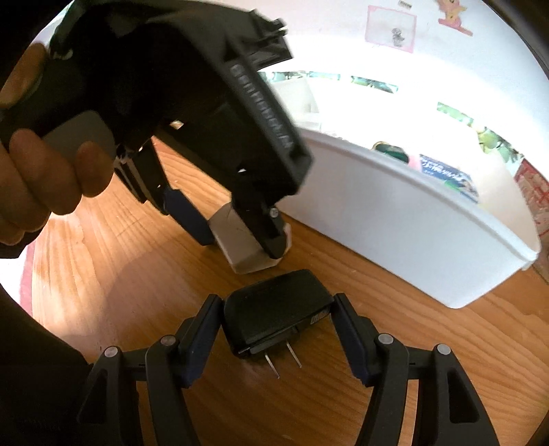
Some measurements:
Measured point to point, the black power adapter at (x=274, y=312) and the point at (x=329, y=111) are 12.9 in apart.
Measured from the camera, the black power adapter at (x=274, y=312) is 3.9 in away.
Between the point at (x=284, y=400) and the point at (x=346, y=336), the distance is 2.1 in.
The point at (x=228, y=422) is at a depth of 3.4 in.
Seen from the camera, the point at (x=346, y=336) lies at a depth of 3.4 in.
